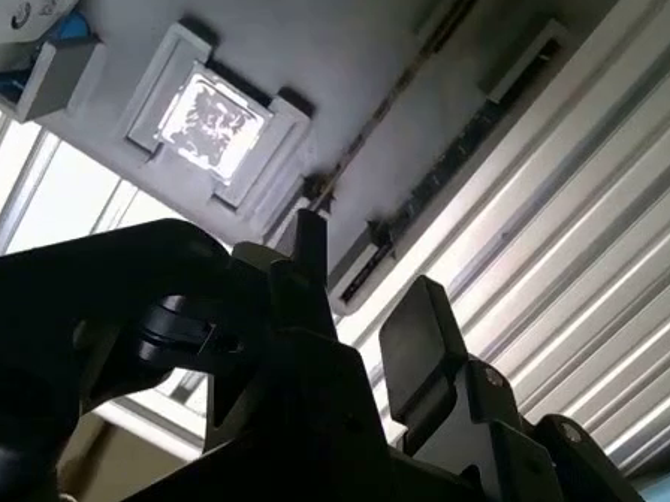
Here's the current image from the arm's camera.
By my estimate, pixel [316, 392] is 3 in from the camera.
Weighing pixel [628, 390] against pixel [543, 127] for camera distance, the nearer is pixel [543, 127].
Measured point to point, pixel [368, 196] and pixel [628, 390] are 7 in apart.
Pixel [509, 390] and pixel [272, 329] are 2 in apart.
From where the picture was taken, pixel [272, 329] is about 4 in away.
